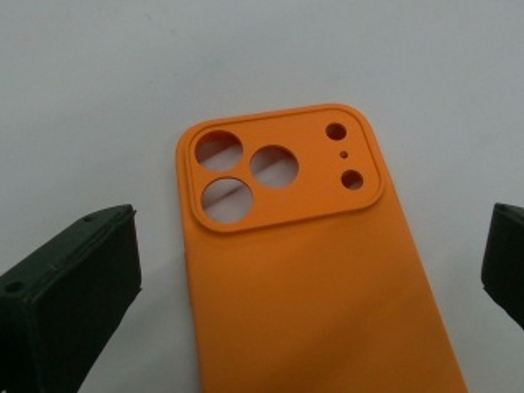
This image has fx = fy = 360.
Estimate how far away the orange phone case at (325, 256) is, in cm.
12.0
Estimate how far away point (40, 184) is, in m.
0.13
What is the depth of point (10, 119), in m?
0.14
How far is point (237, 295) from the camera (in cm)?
11.1
